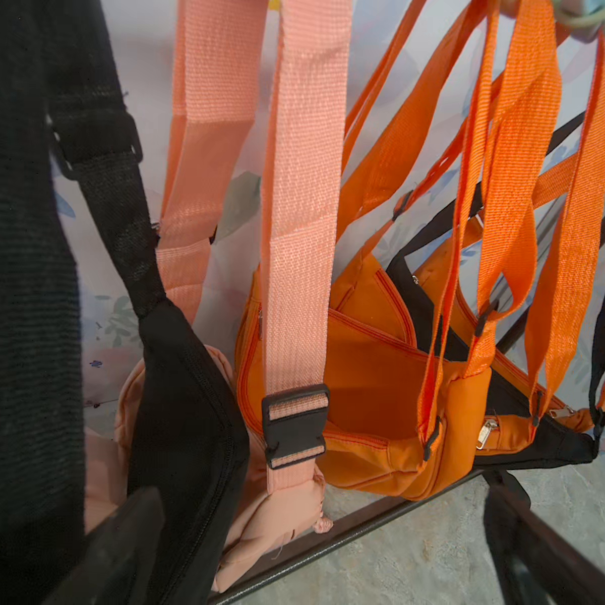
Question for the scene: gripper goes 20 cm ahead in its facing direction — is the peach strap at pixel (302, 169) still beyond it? Nope
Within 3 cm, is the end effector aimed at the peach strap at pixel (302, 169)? Nope
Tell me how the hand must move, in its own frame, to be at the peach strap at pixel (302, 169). Left by 0.8 cm; up by 7.4 cm; forward by 7.3 cm
